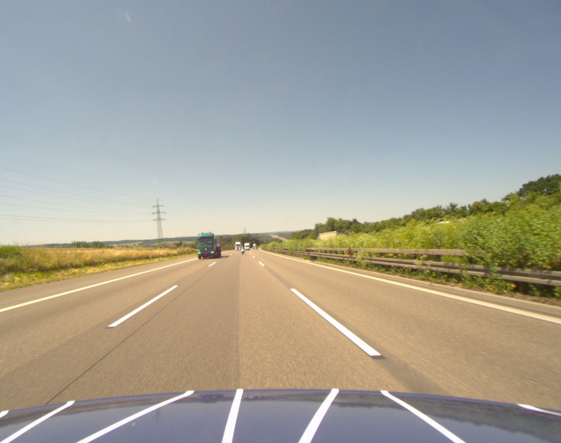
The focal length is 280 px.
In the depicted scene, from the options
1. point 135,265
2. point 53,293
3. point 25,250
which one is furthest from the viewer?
point 135,265

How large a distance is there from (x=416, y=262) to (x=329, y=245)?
1079 centimetres

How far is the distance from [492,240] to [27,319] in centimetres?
1211

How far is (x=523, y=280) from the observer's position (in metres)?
7.33

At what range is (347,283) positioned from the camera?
38.0 feet

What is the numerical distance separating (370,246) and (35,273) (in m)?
20.8

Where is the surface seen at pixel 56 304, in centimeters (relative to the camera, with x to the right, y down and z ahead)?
(-735, 267, 801)

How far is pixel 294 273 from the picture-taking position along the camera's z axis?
1622 centimetres

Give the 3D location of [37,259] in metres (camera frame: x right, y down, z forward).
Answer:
(-16.28, 2.47, 16.49)

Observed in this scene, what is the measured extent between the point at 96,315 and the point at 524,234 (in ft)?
34.8

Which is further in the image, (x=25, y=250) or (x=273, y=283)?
(x=25, y=250)

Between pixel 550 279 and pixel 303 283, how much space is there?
23.2 feet

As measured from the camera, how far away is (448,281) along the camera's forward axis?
1005cm

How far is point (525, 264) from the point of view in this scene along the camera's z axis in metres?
7.27

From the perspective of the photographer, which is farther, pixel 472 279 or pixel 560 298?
pixel 472 279

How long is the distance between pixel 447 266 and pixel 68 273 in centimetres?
2268

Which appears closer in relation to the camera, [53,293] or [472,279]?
[472,279]

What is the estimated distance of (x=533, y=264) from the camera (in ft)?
24.0

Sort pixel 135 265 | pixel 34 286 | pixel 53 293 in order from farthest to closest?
pixel 135 265
pixel 34 286
pixel 53 293

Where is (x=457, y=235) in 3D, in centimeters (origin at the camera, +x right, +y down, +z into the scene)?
(550, 51, 994)

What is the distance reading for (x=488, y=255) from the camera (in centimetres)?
827

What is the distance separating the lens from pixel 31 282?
14.5m

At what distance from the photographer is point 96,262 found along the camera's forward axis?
935 inches
